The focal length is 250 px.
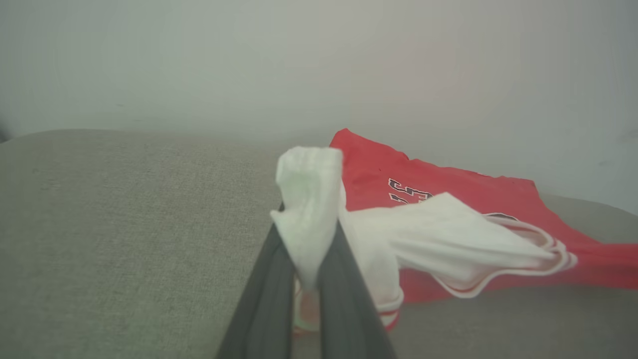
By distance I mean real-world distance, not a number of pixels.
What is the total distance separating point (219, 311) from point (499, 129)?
22.59 inches

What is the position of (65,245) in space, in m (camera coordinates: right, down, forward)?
(-0.197, 0.059, 0.182)

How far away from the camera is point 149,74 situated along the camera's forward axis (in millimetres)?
421

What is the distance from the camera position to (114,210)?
215 mm

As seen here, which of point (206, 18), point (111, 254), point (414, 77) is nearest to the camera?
point (111, 254)

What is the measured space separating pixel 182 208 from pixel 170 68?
30.7cm

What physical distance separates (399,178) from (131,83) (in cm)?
48.7

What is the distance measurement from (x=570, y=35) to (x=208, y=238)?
1.998 feet

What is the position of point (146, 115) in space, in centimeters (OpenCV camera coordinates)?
(-33.4, -10.7, 47.2)

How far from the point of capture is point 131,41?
1.272 feet

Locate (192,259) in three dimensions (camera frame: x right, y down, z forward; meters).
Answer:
(-0.100, 0.071, 0.193)

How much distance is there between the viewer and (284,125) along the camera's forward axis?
0.48 meters

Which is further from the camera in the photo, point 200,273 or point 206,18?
point 206,18

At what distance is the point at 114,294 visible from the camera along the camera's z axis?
0.16 metres

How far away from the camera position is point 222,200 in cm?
24.9

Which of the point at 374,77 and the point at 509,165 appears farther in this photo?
the point at 509,165

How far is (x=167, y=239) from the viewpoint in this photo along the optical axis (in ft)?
0.67

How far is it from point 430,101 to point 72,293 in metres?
0.52

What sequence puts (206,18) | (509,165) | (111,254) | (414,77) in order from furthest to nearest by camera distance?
(509,165)
(414,77)
(206,18)
(111,254)

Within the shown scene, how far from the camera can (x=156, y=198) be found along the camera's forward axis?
23.4 cm

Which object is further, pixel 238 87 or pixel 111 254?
pixel 238 87

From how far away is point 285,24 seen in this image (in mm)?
374

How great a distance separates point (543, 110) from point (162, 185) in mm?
654
